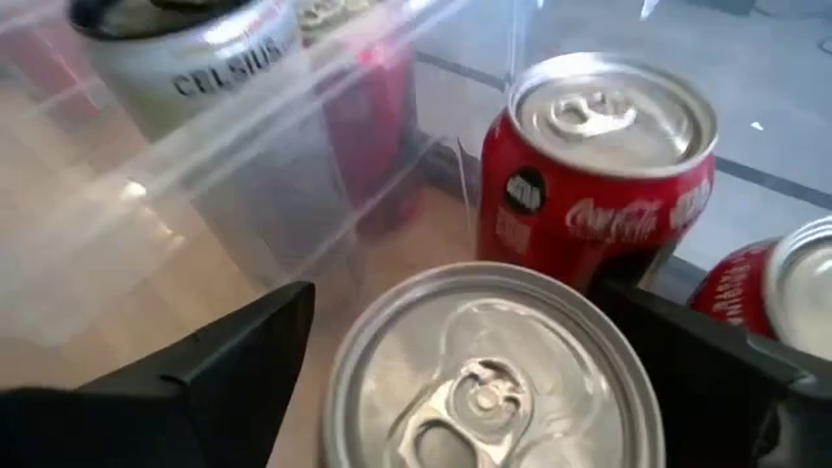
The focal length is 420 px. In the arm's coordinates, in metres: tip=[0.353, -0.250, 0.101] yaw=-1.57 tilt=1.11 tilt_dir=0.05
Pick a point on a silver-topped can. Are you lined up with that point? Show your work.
Silver-topped can: pixel (492, 369)
Where the gripper would land if it went straight down: (463, 435)
Error right in the picture ~ 0.005 m
Error up in the picture ~ -0.028 m, ignoring height (the point only appears above the landing spot because of the viewpoint)
Picture right, in the arm's axes = (cos(yaw), sin(yaw)) = (cos(-1.57), sin(-1.57)) = (0.001, -1.000)
Picture up, in the arm's axes = (-sin(yaw), cos(yaw)) = (1.000, 0.001)
Move = error right * picture right + error up * picture up = 0.005 * (0.001, -1.000) + (-0.028) * (1.000, 0.001) = (-0.028, -0.005) m
Goal = tip + move = (0.353, -0.250) + (-0.028, -0.005) = (0.325, -0.255) m
Distance to move = sqrt((-0.028)**2 + (-0.005)**2) = 0.028 m
Lined up (within 0.02 m)? 0.028 >= 0.02, so no
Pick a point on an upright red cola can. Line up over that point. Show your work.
Upright red cola can: pixel (596, 177)
Where the gripper would land if it went straight down: (463, 435)
Error right in the picture ~ 0.038 m
Error up in the picture ~ 0.025 m
Picture right, in the arm's axes = (cos(yaw), sin(yaw)) = (cos(-1.57), sin(-1.57)) = (0.001, -1.000)
Picture up, in the arm's axes = (-sin(yaw), cos(yaw)) = (1.000, 0.001)
Move = error right * picture right + error up * picture up = 0.038 * (0.001, -1.000) + 0.025 * (1.000, 0.001) = (0.025, -0.038) m
Goal = tip + move = (0.353, -0.250) + (0.025, -0.038) = (0.378, -0.288) m
Distance to move = sqrt(0.025**2 + (-0.038)**2) = 0.045 m
Already lined up (within 0.02 m)? 0.045 >= 0.02, so no
